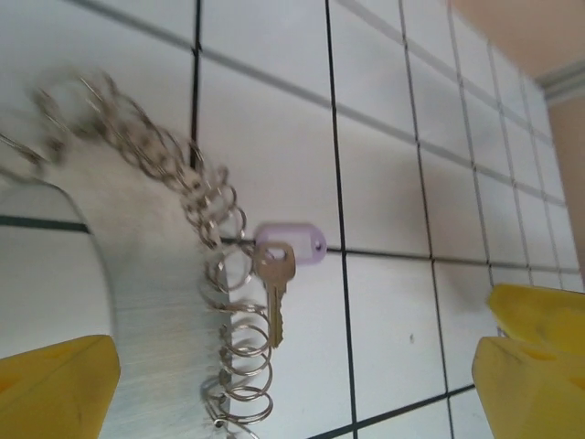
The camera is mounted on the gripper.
Depth reading at pixel (39,260), in inches?
Answer: 5.1 in.
Depth to pixel (565,183), please. In inches, please.
Answer: 23.5 in or so.
What distance separates pixel (39,260) from pixel (259,133), in inches?
Answer: Estimated: 4.8 in.
Which of pixel (259,133) and pixel (38,322) is the camera farther from?
Answer: Pixel (259,133) is further.
Quick one: depth of pixel (168,107), in inches?
Answer: 6.8 in or so.
Estimate how far from the lens pixel (439,376) is. In inches, please.
Answer: Estimated at 10.3 in.
For this image, is pixel (53,233) less than 4 in away from the camera? Yes or no?
Answer: no
What's the distance between pixel (565,183) and pixel (439,376), in inches?
Answer: 20.3 in
